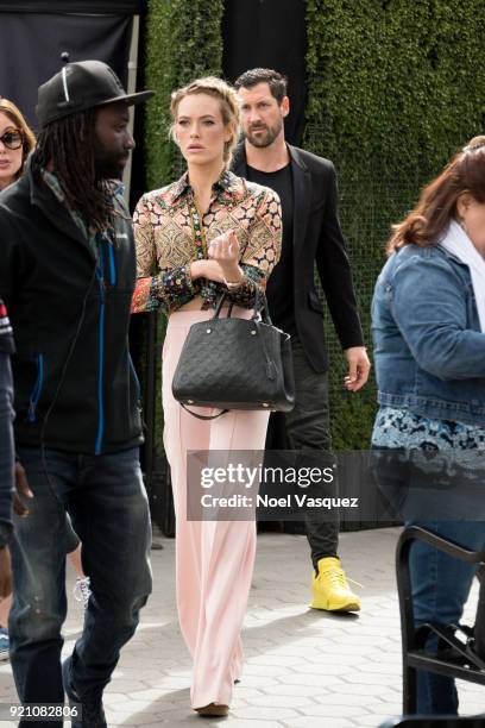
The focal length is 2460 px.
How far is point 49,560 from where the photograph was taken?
6.80m

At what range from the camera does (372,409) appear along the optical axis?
15.6 meters

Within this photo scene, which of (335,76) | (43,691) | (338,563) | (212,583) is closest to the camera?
(43,691)

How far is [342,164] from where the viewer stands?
15.3m

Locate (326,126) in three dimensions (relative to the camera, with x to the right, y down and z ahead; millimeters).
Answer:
(511, -1447, 15028)

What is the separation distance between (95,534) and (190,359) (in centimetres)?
168

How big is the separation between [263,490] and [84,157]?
8.23m

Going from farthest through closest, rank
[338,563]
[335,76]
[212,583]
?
[335,76]
[338,563]
[212,583]

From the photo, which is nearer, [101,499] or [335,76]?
[101,499]

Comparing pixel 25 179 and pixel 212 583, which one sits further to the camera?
pixel 212 583

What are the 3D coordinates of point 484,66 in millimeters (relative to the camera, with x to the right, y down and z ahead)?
(1588, -1954, 16160)

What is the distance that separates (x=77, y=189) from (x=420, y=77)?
29.7ft

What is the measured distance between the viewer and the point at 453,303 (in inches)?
269

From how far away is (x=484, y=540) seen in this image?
23.0 feet

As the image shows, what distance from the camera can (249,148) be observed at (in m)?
12.0

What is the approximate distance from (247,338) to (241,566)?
2.98 feet

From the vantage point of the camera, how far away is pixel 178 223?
9.27 meters

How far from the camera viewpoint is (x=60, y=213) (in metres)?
6.76

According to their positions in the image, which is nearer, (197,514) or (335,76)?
(197,514)

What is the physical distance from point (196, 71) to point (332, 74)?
110cm

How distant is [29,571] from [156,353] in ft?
25.9

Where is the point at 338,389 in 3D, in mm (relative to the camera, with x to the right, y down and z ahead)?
(596, 159, 15333)

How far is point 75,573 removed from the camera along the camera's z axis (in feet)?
43.7
